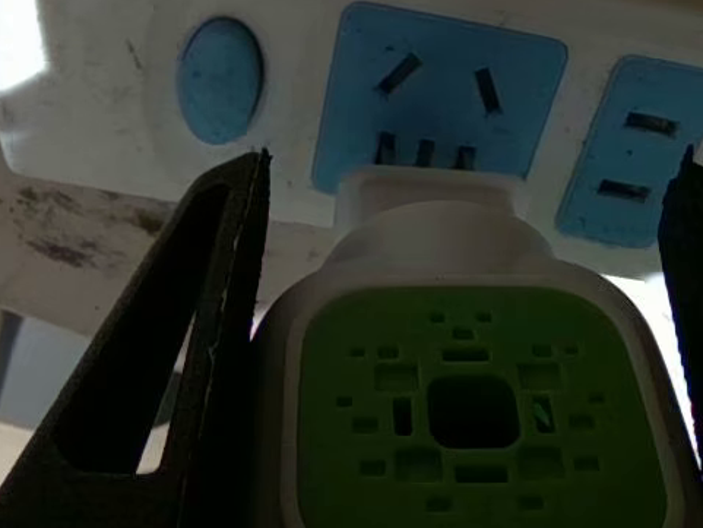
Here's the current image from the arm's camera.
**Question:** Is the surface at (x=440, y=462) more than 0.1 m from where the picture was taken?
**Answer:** no

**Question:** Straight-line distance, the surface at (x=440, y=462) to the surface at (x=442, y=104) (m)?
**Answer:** 0.076

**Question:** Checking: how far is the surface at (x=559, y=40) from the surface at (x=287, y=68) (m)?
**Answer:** 0.041

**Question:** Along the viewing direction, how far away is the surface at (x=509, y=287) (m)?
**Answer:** 0.100

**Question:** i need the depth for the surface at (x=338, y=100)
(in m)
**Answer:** 0.149

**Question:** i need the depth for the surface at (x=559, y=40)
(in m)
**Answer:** 0.141

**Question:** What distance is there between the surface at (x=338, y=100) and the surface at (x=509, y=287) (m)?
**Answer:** 0.059

